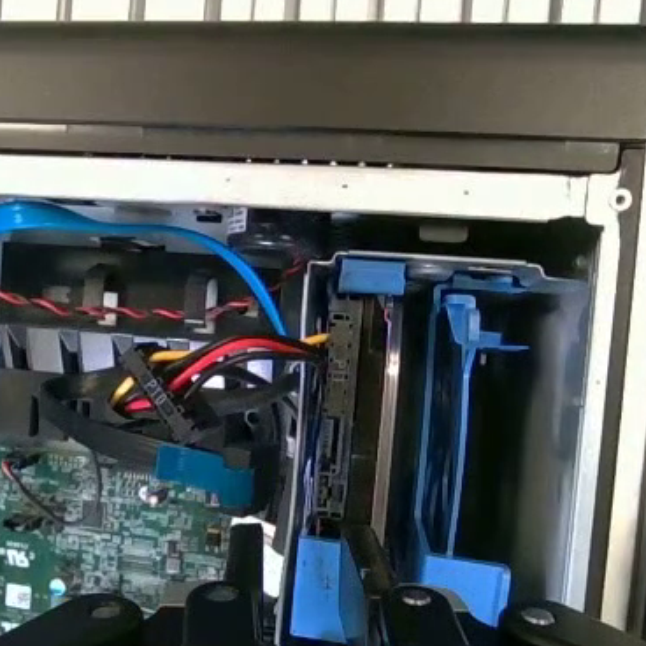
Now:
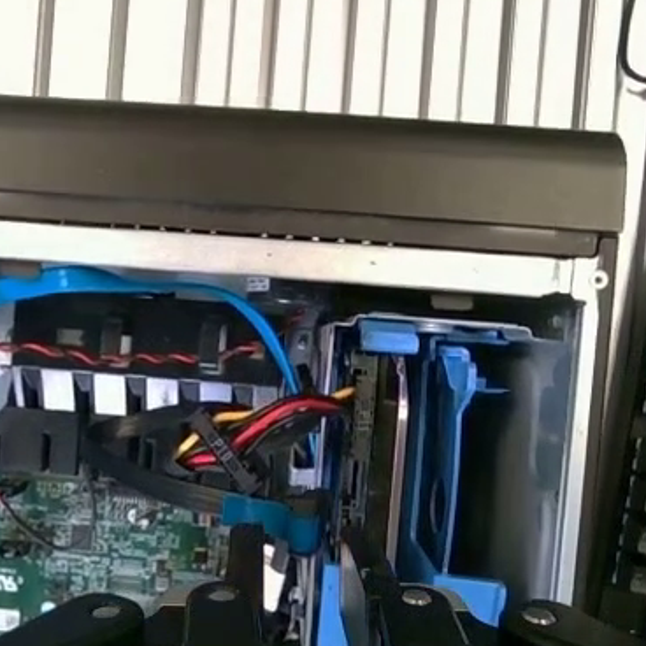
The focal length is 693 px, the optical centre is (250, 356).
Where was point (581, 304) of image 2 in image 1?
[599, 230]
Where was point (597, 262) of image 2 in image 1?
[619, 178]
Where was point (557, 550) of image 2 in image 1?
[571, 529]
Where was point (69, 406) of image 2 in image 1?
[57, 367]
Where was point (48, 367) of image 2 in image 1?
[34, 325]
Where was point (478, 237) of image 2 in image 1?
[474, 153]
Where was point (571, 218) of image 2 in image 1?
[587, 126]
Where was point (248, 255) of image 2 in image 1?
[204, 181]
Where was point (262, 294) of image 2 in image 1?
[241, 235]
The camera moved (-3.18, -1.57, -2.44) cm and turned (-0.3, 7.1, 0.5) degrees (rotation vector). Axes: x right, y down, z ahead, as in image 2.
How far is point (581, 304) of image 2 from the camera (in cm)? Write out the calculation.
Same point in image 1: (599, 230)
Lens distortion: small
Corrected for the turn = (599, 230) rotated by (0.3, -7.1, -0.5) degrees = (496, 230)
Parallax in x = 496 - 581 = -85 px
Pixels from centre = 496 - 250 = 246 px
Depth = (focal length * move right - pixels from centre * move ahead) / parallax = (693 * (-3.18) - 246 * (-2.44)) / (-85) = (-2203.74 - (-600.24)) / (-85) = -1603.5 / (-85) = 18.9 cm
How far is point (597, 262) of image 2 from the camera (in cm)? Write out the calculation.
Same point in image 1: (619, 178)
Lens distortion: small
Corrected for the turn = (619, 178) rotated by (0.3, -7.1, -0.5) degrees = (514, 181)
Parallax in x = 514 - 597 = -83 px
Pixels from centre = 514 - 250 = 264 px
Depth = (focal length * move right - pixels from centre * move ahead) / parallax = (693 * (-3.18) - 264 * (-2.44)) / (-83) = (-2203.74 - (-644.16)) / (-83) = -1559.58 / (-83) = 18.8 cm
